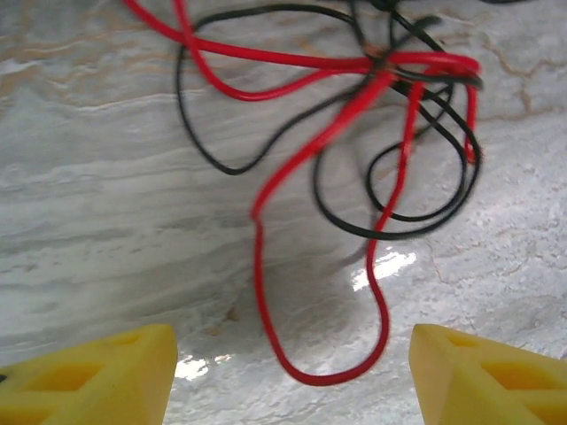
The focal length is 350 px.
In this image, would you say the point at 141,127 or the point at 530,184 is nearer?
the point at 141,127

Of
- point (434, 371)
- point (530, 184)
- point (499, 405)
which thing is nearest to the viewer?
point (499, 405)

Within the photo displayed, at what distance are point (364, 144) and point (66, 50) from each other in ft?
0.29

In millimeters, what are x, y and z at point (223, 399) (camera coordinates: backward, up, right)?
(-112, -60, -21)

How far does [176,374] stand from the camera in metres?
0.11

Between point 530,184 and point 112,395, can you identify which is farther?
point 530,184

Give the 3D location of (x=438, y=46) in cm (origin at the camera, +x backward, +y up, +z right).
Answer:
(-11.4, 5.5, 5.0)

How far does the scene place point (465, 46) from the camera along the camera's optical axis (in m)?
0.12

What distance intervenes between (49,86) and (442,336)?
11.8cm

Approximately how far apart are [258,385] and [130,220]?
6.7 centimetres

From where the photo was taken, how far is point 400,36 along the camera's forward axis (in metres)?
0.11

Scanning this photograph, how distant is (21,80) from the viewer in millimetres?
90

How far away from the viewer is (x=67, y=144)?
94 millimetres

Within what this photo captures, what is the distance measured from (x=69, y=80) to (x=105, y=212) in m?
0.04

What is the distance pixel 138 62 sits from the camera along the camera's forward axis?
0.10 meters

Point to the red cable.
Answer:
[260, 283]

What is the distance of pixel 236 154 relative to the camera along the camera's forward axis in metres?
0.10

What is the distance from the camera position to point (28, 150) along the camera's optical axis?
0.302ft
